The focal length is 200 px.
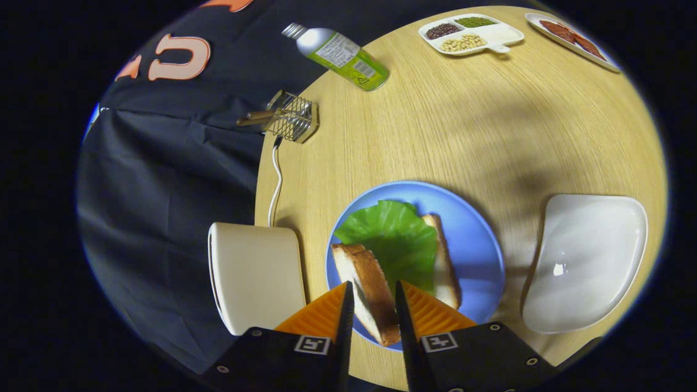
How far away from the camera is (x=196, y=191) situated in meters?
0.739

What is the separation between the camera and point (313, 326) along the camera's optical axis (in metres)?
0.082

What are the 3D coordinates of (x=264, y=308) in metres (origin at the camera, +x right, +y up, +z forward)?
(-0.138, -0.197, 0.252)

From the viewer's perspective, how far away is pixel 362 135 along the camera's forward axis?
30.0 cm

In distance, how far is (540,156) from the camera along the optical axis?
0.378 feet

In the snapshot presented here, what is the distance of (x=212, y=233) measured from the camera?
255 mm

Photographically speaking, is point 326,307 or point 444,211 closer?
point 326,307

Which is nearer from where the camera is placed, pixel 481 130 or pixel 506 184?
pixel 506 184

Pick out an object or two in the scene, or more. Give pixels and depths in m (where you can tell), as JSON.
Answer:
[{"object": "white cord", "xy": [280, 180]}, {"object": "matte blue plate", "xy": [481, 251], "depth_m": 0.132}, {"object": "small wire rack", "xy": [292, 117]}, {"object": "toasted bread slice", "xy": [446, 269], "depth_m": 0.149}]

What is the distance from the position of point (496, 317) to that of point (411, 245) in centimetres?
11.8

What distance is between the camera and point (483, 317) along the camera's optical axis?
10.8cm

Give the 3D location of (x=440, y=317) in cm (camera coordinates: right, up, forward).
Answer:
(4.6, -7.3, 8.0)

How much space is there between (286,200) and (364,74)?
32.8 centimetres

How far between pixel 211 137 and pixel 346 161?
32.30 inches

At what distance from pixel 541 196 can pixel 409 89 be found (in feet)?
0.770

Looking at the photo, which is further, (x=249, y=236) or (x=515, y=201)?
(x=249, y=236)

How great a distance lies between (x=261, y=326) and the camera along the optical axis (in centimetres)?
23.3

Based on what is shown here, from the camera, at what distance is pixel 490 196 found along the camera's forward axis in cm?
14.8
